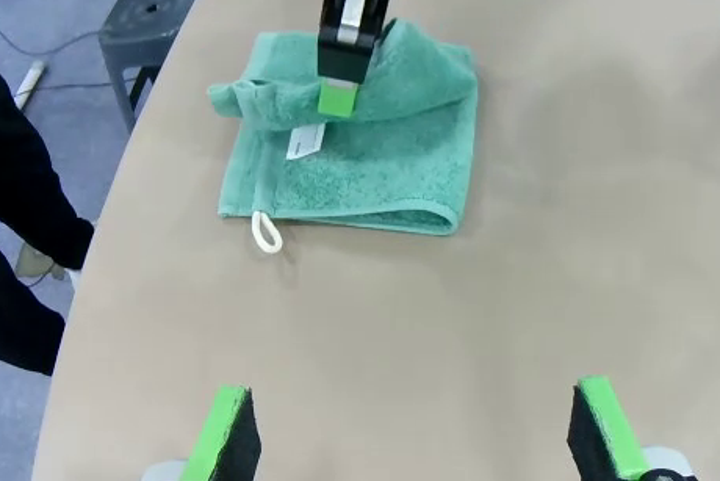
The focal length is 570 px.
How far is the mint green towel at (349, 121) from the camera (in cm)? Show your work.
Real size ≈ 20.4 cm
Edges: (215, 109), (473, 133)
Size in pixels = √((473 - 215)² + (133 - 109)²) = 259 px
Depth = focal length × real size / size in pixels = 570 × 20.4 / 259 = 44.9 cm
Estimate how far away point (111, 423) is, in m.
0.321
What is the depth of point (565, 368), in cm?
34.4
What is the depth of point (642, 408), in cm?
33.0
